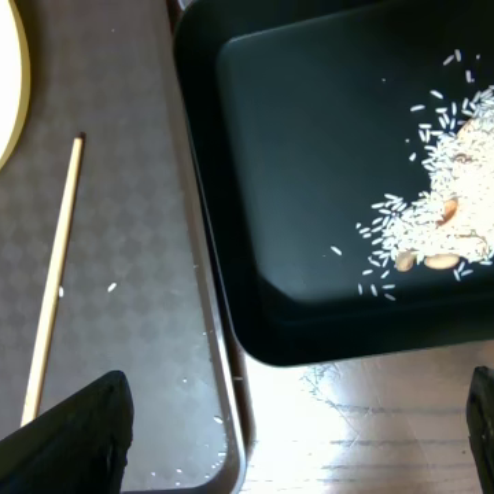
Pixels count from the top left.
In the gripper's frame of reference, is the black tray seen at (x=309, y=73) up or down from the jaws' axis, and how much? up: 5.6 centimeters
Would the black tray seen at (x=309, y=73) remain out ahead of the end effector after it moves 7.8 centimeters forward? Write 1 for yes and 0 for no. 1
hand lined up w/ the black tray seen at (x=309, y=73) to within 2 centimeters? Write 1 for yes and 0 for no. 0
